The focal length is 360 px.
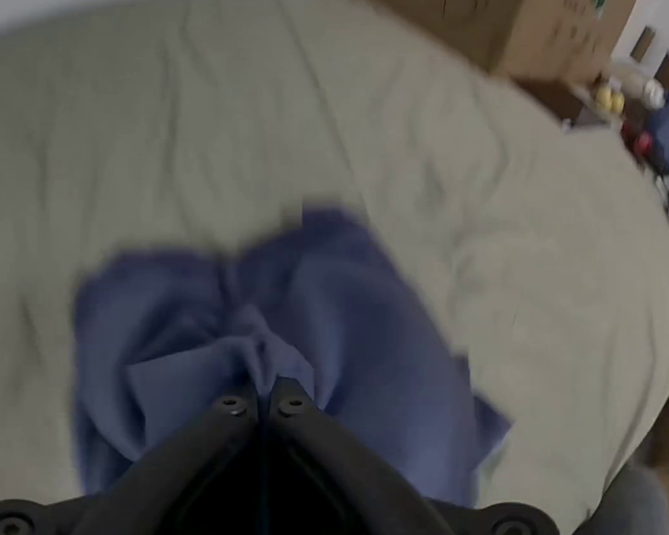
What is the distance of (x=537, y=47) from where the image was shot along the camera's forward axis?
0.633 m

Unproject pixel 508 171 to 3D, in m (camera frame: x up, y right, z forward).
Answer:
(0.122, 0.242, 0.455)

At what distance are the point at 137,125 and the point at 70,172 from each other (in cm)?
10.0

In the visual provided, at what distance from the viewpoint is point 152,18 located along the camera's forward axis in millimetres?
517

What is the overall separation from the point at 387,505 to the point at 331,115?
1.423ft

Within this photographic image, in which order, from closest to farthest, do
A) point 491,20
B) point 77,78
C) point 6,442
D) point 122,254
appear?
point 6,442
point 122,254
point 77,78
point 491,20

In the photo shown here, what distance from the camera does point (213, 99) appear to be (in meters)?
0.401

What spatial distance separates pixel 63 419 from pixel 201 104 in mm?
371

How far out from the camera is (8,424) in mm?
174

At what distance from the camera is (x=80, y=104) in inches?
13.90

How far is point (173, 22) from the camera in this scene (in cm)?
51.6

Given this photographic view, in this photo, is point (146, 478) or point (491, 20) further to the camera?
point (491, 20)

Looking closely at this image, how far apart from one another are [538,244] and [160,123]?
1.520 ft

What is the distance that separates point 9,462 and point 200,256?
226mm

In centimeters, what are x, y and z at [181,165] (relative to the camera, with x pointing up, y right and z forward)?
(10.1, -15.2, 33.2)

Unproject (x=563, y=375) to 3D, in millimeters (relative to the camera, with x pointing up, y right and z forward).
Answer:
(-109, 227, 311)

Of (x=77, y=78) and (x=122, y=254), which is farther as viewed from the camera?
(x=77, y=78)

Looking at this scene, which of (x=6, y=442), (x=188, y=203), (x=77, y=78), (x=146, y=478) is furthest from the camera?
(x=77, y=78)

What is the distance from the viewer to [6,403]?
0.592 feet

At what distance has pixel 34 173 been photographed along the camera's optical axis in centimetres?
28.4

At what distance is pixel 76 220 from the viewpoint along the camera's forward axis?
0.890 feet

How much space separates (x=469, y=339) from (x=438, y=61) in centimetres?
54.2

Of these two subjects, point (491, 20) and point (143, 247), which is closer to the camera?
point (143, 247)
